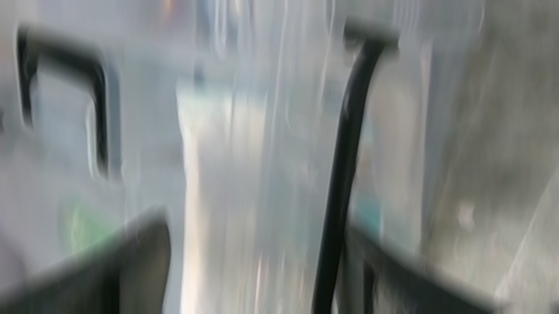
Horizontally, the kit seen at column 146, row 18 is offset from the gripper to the left.
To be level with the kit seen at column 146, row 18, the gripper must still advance 1.8 inches.
